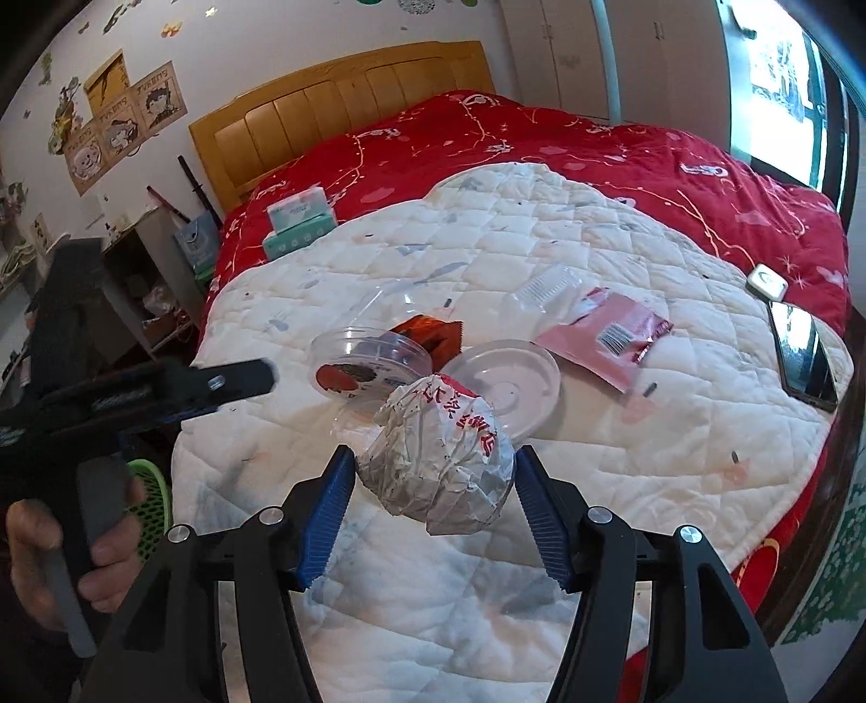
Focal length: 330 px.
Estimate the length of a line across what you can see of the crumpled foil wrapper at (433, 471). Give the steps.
Real span ~ 4.8 cm
Edges: (409, 518), (473, 397)
Span in the image = sqrt((473 - 409)**2 + (518 - 397)**2) = 137 px
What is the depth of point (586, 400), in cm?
20.7
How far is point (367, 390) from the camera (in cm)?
23.4
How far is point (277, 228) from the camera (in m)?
0.566
